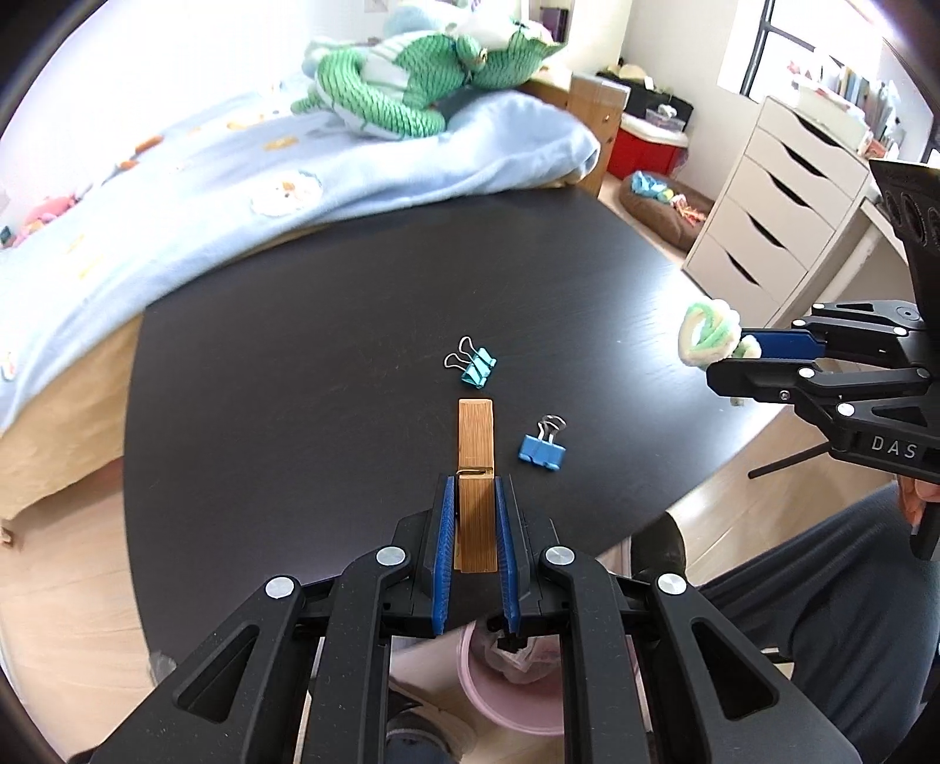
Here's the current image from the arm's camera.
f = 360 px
1. With a dark bar growing down from the image's top, would the green plush toy stay uncovered longer than the blue binder clip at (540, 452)?
No
2. Cropping in from just one edge, from which edge, bottom or top, would the wooden clothespin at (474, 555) survive longer than the green plush toy?
Top
